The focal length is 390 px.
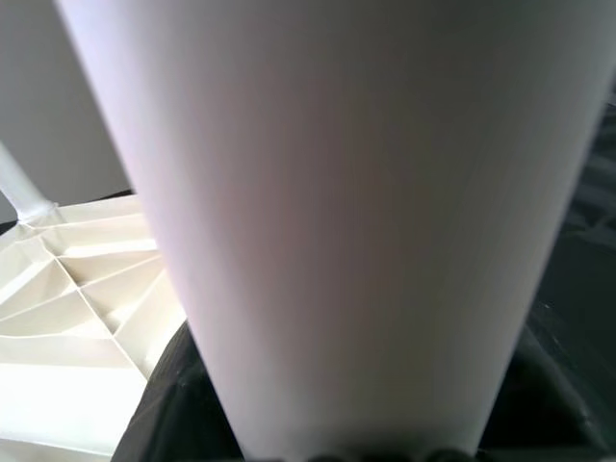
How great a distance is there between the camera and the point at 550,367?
61 mm

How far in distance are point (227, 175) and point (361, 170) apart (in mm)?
15

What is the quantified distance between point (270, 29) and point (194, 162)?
0.018m

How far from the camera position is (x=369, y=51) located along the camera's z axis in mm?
37

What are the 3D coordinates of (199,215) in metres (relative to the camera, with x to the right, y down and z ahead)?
(-0.014, -0.001, 0.050)

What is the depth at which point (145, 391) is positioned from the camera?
63 millimetres

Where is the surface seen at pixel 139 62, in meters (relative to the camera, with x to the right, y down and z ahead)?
(-0.019, -0.018, 0.043)

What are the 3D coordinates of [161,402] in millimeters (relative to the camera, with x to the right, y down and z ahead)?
(-23, 27, 60)

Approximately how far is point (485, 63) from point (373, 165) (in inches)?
0.58

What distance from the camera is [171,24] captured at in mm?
39

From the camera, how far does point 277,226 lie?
0.153 ft

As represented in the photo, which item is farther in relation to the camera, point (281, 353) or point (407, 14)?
point (281, 353)

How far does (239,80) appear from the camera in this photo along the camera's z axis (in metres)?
0.040

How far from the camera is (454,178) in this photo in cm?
4.3

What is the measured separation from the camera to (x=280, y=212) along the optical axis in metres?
0.046

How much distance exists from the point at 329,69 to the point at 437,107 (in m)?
0.012

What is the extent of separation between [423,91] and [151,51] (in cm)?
2.9

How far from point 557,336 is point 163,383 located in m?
0.064

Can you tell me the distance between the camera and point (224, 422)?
2.60 inches
